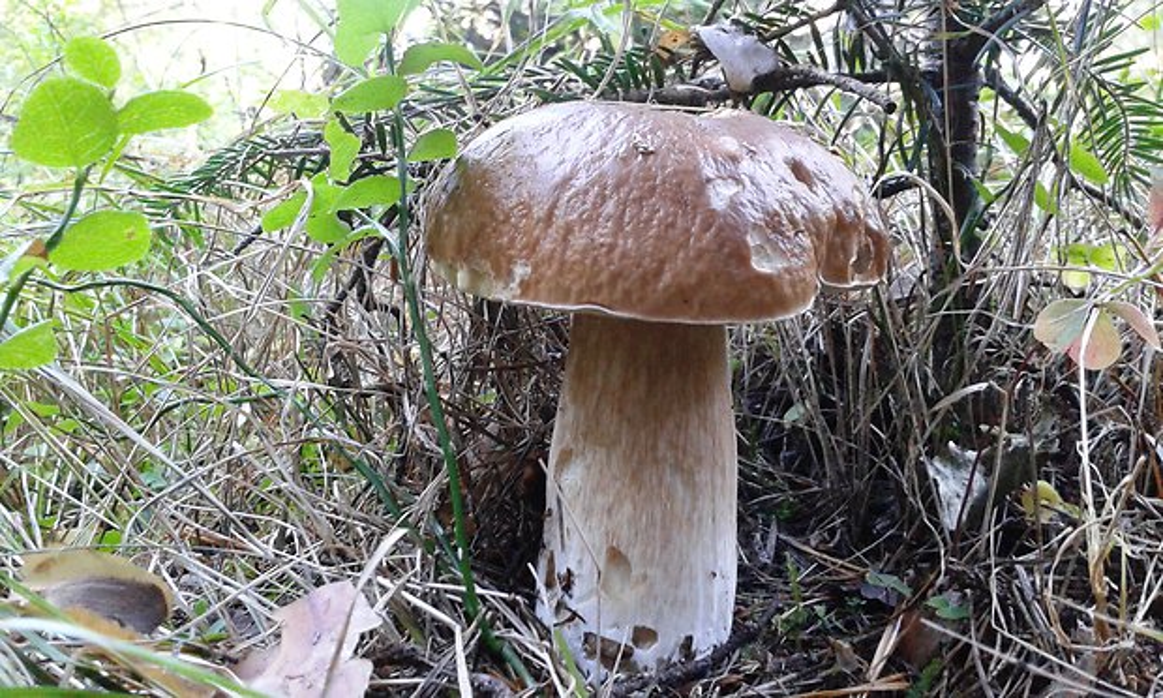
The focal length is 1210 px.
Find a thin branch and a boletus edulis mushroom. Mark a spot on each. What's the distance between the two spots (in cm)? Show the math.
Thin branch: pixel (1057, 156), depth ≈ 39.3 cm
Boletus edulis mushroom: pixel (646, 333), depth ≈ 36.0 cm
Difference in the image plane ≈ 14.8 cm
Depth difference = 39.3 − 36.0 = 3.3 cm
Straight-line distance = √(difference in the image plane² + depth difference²) = √(14.8² + 3.3²) = 15.2 cm
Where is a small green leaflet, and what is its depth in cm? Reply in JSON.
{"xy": [64, 124], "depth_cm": 27.3}
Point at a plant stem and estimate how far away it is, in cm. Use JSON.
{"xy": [438, 408], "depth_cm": 33.2}
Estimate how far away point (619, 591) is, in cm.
36.3
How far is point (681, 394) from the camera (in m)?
0.365
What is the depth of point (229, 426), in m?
0.412
